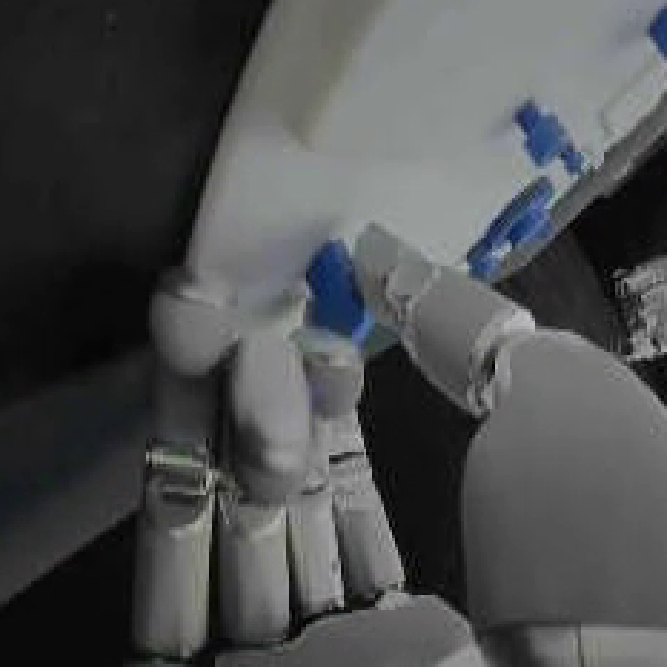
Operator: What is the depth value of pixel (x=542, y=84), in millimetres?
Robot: 97 millimetres.
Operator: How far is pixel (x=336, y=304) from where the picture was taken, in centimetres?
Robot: 12.1 centimetres.
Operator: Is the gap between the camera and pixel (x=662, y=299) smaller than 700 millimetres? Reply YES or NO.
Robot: YES.
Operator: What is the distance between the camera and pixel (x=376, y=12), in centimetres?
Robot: 5.2 centimetres.
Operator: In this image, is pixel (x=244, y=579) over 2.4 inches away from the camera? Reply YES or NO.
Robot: YES.
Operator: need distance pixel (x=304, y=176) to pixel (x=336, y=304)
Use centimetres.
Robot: 3.6 centimetres.
